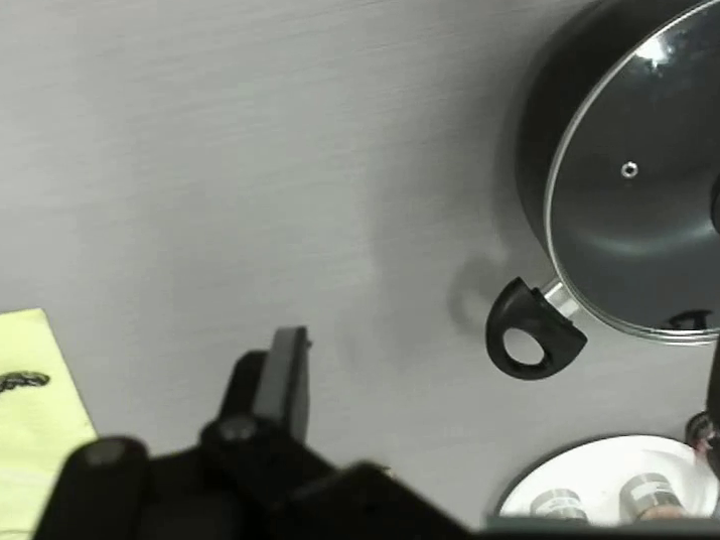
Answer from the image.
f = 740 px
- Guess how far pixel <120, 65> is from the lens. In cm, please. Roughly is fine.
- 51 centimetres
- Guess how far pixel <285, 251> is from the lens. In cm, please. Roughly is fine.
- 60 centimetres
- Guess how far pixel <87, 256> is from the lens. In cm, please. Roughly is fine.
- 59 centimetres
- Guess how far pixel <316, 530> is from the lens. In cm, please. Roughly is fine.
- 9 centimetres
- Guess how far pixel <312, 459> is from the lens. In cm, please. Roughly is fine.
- 11 centimetres
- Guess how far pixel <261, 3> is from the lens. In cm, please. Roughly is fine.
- 50 centimetres
